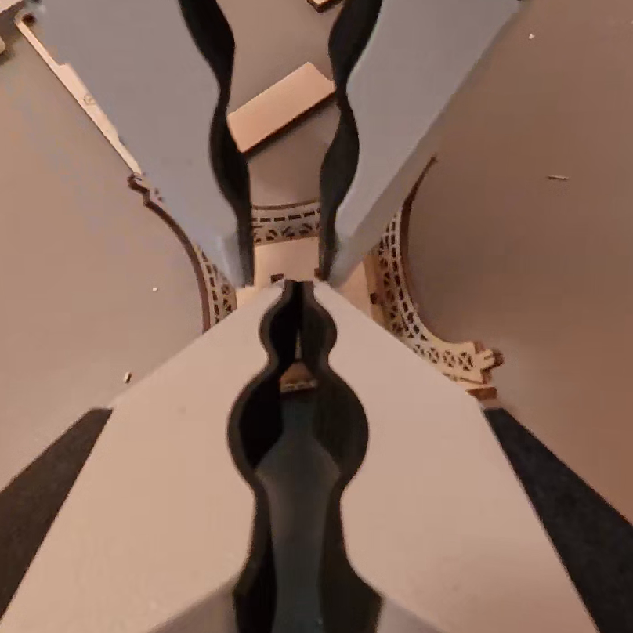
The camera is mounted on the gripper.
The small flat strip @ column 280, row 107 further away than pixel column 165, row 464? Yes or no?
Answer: yes
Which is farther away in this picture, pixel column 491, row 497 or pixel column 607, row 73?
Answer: pixel column 607, row 73
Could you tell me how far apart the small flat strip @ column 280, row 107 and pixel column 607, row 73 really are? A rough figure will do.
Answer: 9 cm
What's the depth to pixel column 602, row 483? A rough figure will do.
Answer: 14 cm
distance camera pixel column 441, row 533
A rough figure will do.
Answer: 8 cm
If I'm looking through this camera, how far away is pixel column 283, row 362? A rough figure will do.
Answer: 13 cm
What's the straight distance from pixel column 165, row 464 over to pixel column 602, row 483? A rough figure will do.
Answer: 11 cm
